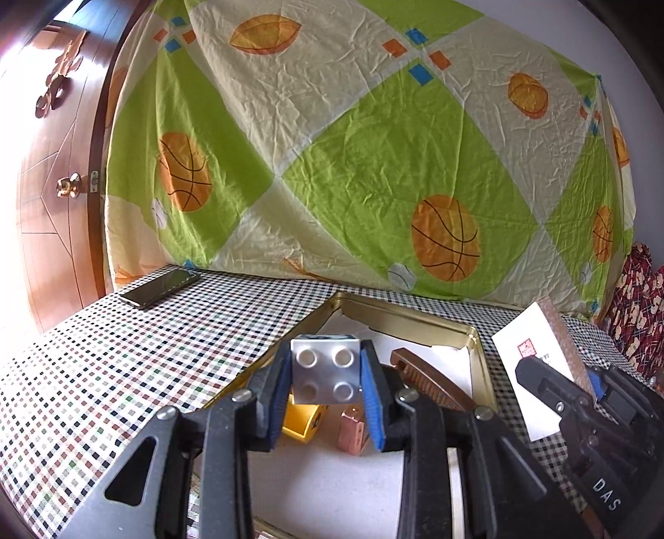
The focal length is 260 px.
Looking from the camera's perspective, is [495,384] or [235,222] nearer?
[495,384]

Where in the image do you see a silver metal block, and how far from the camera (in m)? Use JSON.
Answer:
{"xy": [325, 370], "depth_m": 0.109}

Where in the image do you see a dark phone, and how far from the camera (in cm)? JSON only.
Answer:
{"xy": [160, 287], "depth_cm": 37.8}

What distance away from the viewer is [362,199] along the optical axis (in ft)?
1.351

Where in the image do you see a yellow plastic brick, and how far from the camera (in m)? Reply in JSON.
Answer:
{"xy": [303, 423], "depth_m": 0.152}

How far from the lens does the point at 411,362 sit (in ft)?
0.671

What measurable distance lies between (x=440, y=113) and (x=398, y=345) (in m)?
0.399

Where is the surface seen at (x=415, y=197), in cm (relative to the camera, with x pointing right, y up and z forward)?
(15.7, 14.8, 40.2)

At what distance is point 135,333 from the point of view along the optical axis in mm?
259

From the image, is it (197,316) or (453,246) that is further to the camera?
(453,246)

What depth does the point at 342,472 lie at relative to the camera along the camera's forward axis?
0.472ft

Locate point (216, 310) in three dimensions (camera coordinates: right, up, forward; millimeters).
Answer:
(-162, -40, 354)

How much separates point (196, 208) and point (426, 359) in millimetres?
463

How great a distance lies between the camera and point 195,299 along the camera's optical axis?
37.7 centimetres

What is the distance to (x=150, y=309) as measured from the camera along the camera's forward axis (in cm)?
32.2

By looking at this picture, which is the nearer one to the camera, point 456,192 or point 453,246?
point 456,192

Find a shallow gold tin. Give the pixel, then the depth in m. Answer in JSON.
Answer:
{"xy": [477, 344], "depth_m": 0.249}

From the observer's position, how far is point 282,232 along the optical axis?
460mm

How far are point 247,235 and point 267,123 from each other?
211 mm

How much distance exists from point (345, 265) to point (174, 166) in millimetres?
392

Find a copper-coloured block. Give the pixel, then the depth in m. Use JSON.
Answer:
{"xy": [353, 431], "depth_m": 0.152}

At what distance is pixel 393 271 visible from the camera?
47.1 centimetres

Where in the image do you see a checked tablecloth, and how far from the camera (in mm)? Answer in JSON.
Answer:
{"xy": [125, 353], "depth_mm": 222}
